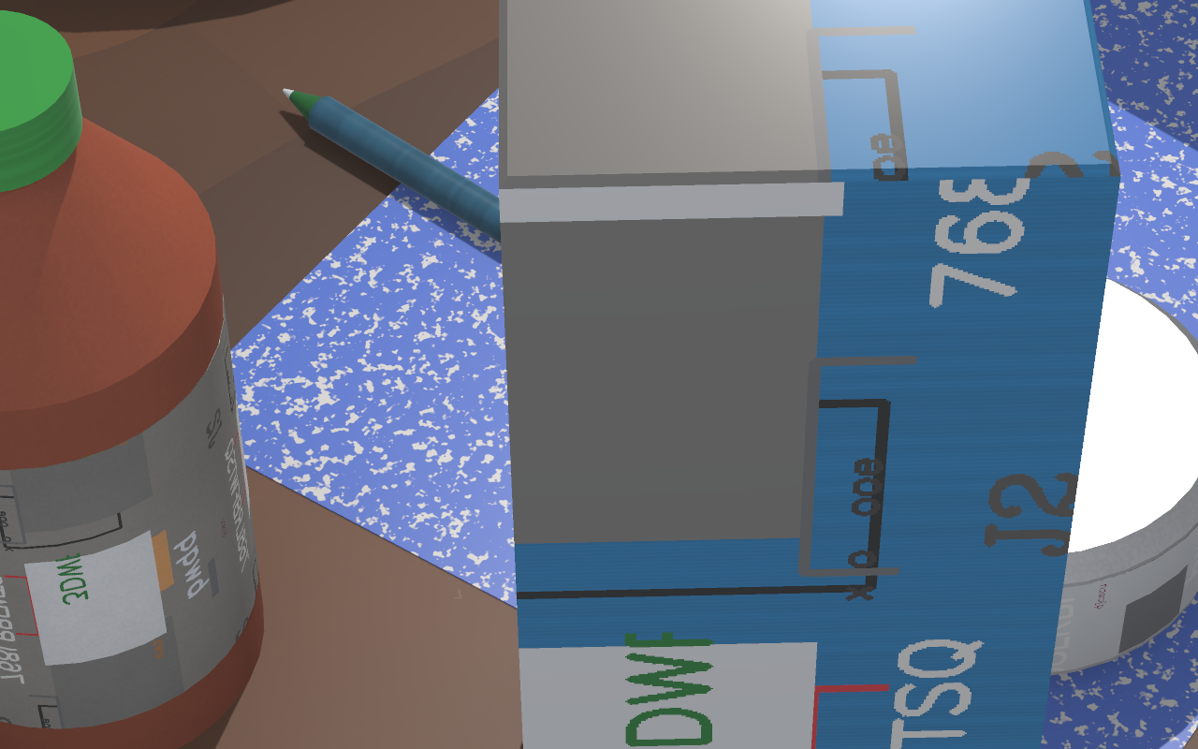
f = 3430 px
1. How far away from the viewer does the surface at x=65, y=193 sit (mm)? Roughly is fine. Number only.
562
2. what is distance of the surface at x=1062, y=645 to the camera
In mm, please. Roughly is fine. Number only.
640
3. Give the depth of the surface at x=597, y=309 relative to the camera. In mm, please. Roughly is fine. Number only.
314
4. Tell me the distance between the camera and the surface at x=952, y=663. In mm, please. Roughly is fine. Number only.
354
5. Is the surface at x=148, y=322 at a shallower depth than the surface at x=880, y=594? True or false?
false
6. How far does the surface at x=261, y=35 lie from the point of view of this shot (mm)? Roughly is fine. Number only.
778
